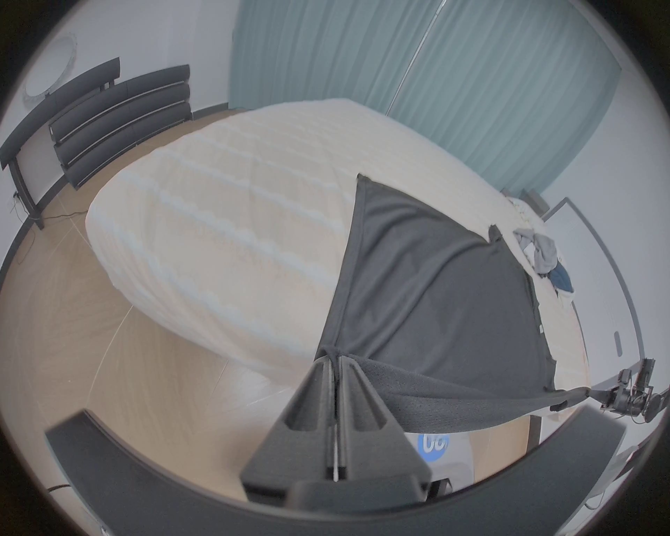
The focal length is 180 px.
| range to the surface at 277,173 | 0.260 m. |
| range to the surface at 403,363 | 0.163 m. |
| range to the surface at 248,199 | 0.214 m. |
| range to the surface at 191,167 | 0.213 m. |
| range to the surface at 405,132 | 0.822 m. |
